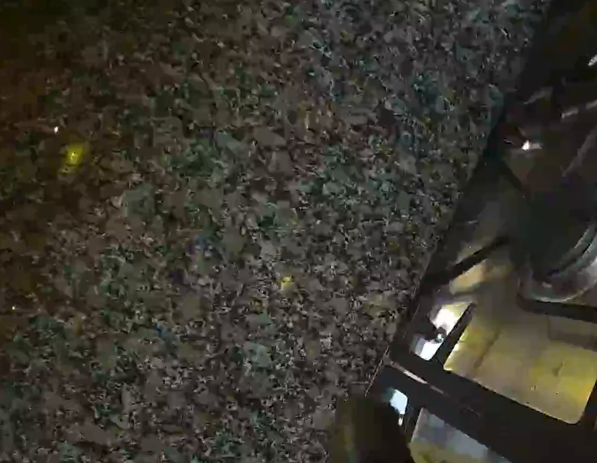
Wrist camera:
[request] The surface at (217, 206) to the surface at (248, 250), how far?
[reply] About 4.6 centimeters.
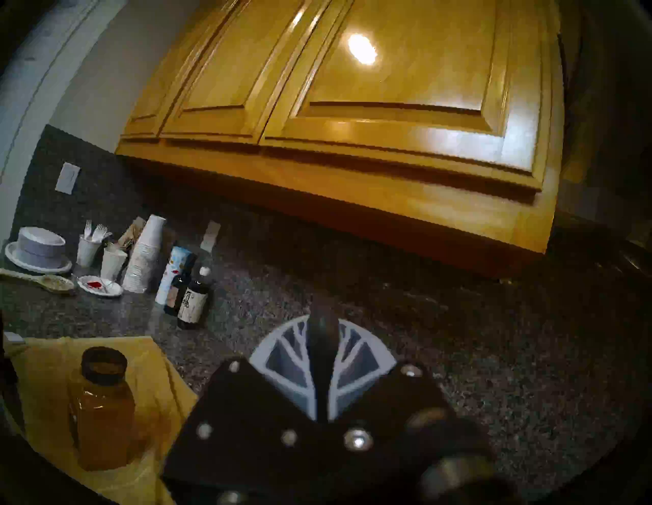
[request] The surface at (291, 119) to the surface at (406, 222), how far?
[reply] About 24.8 centimeters.
